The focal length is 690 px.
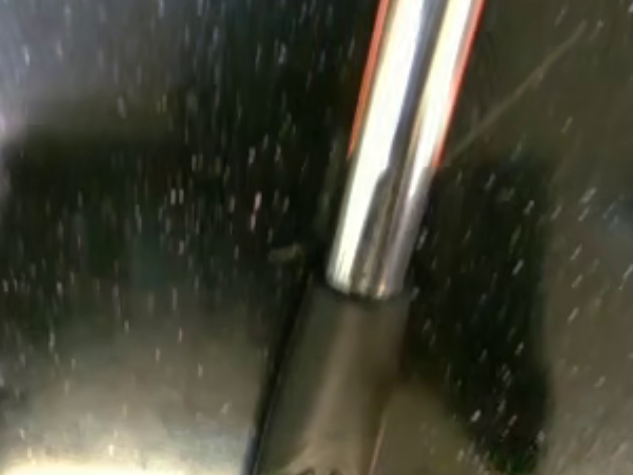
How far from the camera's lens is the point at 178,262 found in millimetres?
92

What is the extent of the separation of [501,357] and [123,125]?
61 mm

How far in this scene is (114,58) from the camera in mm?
83

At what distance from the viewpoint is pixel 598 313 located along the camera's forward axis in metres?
0.099

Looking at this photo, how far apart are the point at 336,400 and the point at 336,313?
1.1cm

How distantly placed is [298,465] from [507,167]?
4.6 centimetres

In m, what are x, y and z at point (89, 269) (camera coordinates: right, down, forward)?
(-0.031, 0.004, 0.091)

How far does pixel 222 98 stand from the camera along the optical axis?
3.37 inches

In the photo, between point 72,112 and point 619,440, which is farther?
point 619,440

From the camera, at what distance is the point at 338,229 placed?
0.082 m

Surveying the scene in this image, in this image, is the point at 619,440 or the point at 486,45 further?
the point at 619,440

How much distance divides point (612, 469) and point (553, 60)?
0.062 meters

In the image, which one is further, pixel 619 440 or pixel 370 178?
pixel 619 440

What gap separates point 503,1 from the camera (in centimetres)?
8.5

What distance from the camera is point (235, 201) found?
90mm

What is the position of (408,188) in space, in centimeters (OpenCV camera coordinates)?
(1.0, -0.5, 8.0)

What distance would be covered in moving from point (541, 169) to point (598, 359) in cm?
3.0

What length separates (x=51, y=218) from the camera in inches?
3.49

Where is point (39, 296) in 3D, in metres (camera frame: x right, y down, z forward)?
(-0.039, 0.008, 0.092)

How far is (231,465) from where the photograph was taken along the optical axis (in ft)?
0.340

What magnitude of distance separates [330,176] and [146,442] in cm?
4.9
